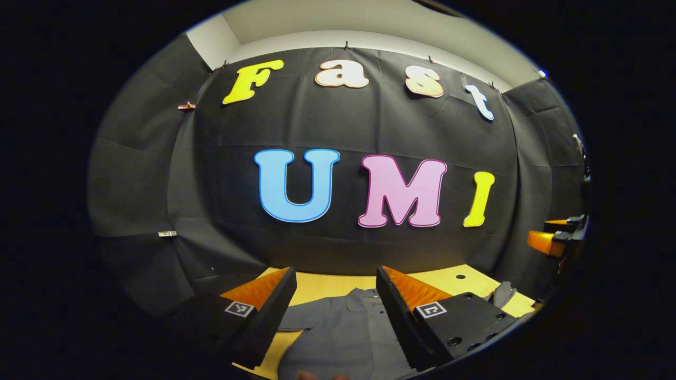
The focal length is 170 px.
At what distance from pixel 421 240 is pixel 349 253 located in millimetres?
320

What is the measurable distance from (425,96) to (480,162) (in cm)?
42.9

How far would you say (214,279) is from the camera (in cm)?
58.1

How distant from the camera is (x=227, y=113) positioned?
58.2cm

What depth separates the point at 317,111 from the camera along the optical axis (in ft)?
1.96

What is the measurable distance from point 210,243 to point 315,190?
0.61 metres

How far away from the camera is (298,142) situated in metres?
0.61

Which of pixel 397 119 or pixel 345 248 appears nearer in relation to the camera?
pixel 397 119

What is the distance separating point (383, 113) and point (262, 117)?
0.50m

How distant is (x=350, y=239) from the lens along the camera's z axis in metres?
0.67

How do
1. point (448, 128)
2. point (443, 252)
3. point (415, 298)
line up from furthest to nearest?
point (443, 252)
point (448, 128)
point (415, 298)

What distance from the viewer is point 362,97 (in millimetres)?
586

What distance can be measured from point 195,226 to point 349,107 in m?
0.92

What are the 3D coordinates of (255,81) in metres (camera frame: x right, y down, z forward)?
(-0.400, -0.626, 0.576)

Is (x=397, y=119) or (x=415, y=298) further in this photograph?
(x=397, y=119)

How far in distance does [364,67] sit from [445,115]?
1.470 feet

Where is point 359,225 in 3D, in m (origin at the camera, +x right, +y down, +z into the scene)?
(0.086, 0.142, 0.657)

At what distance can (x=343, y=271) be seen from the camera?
2.383 feet

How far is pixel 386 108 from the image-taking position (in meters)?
0.58

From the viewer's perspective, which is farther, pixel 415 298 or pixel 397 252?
pixel 397 252

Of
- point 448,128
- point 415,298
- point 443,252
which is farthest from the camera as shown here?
point 443,252

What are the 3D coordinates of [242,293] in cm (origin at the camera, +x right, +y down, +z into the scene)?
(-6.6, 7.8, 8.4)

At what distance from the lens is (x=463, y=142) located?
1.848 ft
